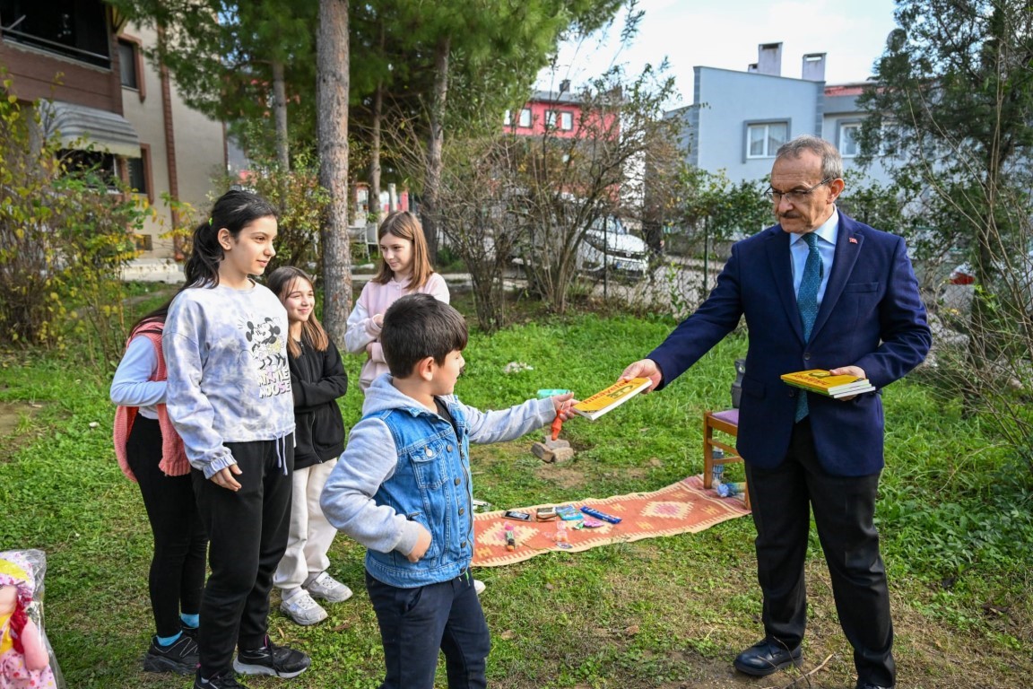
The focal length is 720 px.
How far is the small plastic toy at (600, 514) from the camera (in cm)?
440.6
